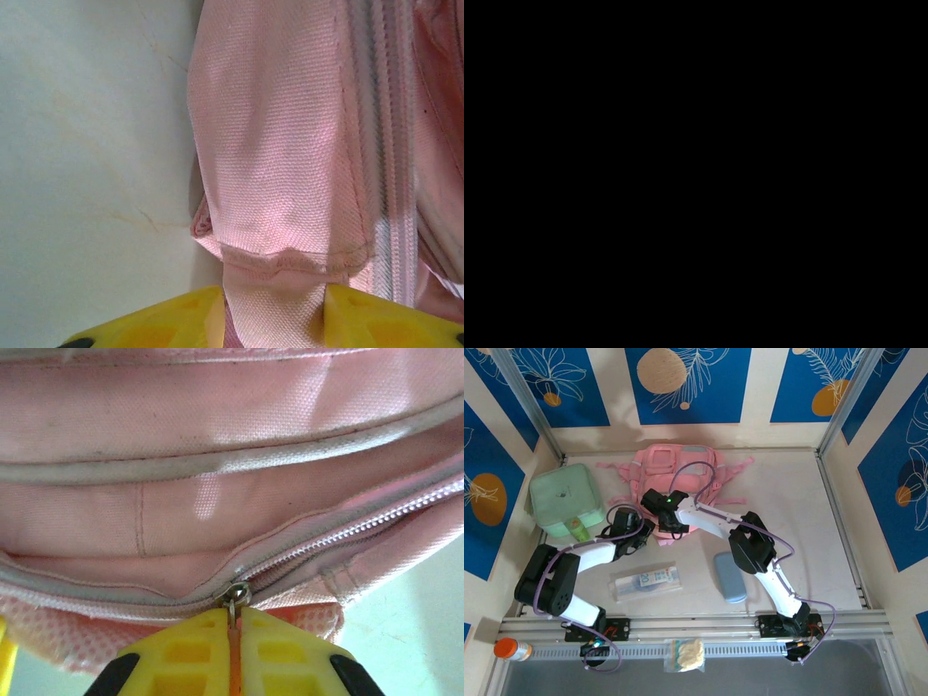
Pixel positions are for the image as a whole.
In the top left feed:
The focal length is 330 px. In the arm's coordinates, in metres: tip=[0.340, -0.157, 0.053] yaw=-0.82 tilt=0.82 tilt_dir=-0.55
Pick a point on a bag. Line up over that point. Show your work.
Bag: at (284, 147)
Where the gripper would land: (273, 302)
Gap right in the picture ≈ -0.002 m
Gap up in the picture ≈ 0.045 m
Picture right, in the arm's axes = (cos(yaw), sin(yaw)) = (cos(-0.82), sin(-0.82)) = (0.682, -0.731)
Picture up, in the arm's axes = (-sin(yaw), cos(yaw)) = (0.731, 0.682)
Move = gap right × picture right + gap up × picture up = -0.002 × (0.682, -0.731) + 0.045 × (0.731, 0.682) = (0.032, 0.032) m
Goal = tip + move = (0.340, -0.157) + (0.032, 0.032) = (0.372, -0.125) m
Distance to move = √(0.032² + 0.032²) = 0.045 m
Already lined up (within 0.02 m)? 0.045 ≥ 0.02, so no
